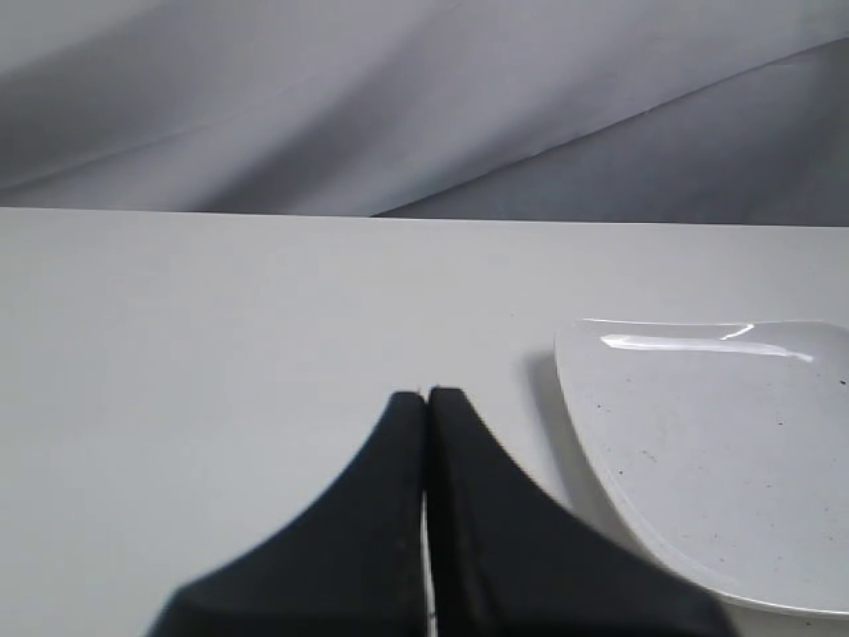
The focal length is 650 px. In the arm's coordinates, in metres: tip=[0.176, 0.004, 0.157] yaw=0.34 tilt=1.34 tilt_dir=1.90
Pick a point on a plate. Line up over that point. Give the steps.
Plate: pixel (723, 458)
Where the gripper would land: below the image
Gap right in the image ≈ 0.185 m
Gap up in the image ≈ 0.183 m
Image right, in the arm's axes = (cos(yaw), sin(yaw)) = (cos(0.34), sin(0.34)) = (0.943, 0.333)
Image up, in the arm's axes = (-sin(yaw), cos(yaw)) = (-0.333, 0.943)
Move = gap right × image right + gap up × image up = 0.185 × (0.943, 0.333) + 0.183 × (-0.333, 0.943) = (0.114, 0.234) m
Target = tip + move = (0.176, 0.004) + (0.114, 0.234) = (0.290, 0.238) m
Length of the move = √(0.114² + 0.234²) = 0.260 m
Lined up before the move (within 0.02 m)? 0.260 ≥ 0.02, so no
